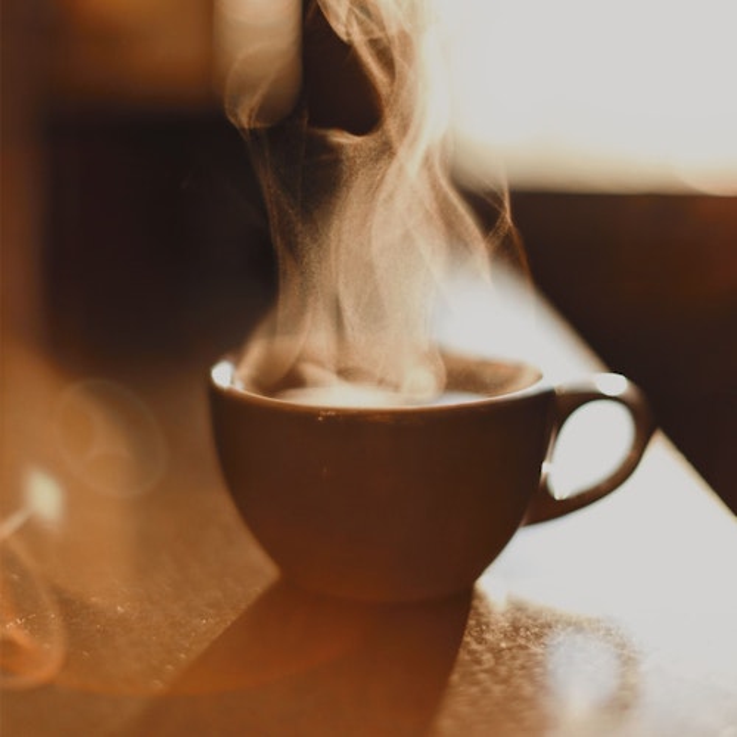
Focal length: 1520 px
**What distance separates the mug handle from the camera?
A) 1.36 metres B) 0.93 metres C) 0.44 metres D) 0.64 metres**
C

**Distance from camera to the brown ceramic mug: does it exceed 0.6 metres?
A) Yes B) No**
B

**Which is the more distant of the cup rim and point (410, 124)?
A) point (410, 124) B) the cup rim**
A

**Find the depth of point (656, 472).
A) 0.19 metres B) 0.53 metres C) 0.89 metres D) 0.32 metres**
B

